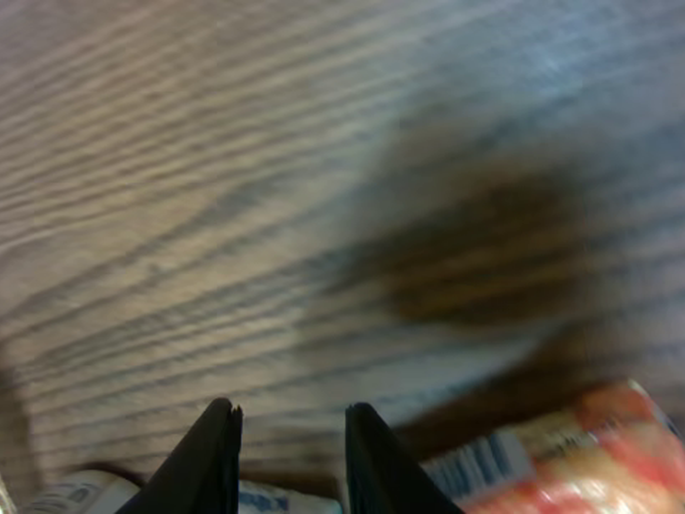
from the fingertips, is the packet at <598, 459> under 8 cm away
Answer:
yes
